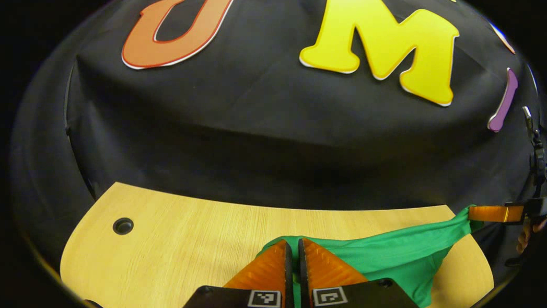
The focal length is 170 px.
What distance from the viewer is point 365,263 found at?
145 mm

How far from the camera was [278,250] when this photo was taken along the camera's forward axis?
9.6 centimetres

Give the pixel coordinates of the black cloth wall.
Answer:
[255,126]

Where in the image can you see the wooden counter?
[182, 236]

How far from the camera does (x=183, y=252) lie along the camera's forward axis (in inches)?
8.05

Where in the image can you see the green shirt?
[396,254]

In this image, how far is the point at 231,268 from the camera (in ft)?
0.632
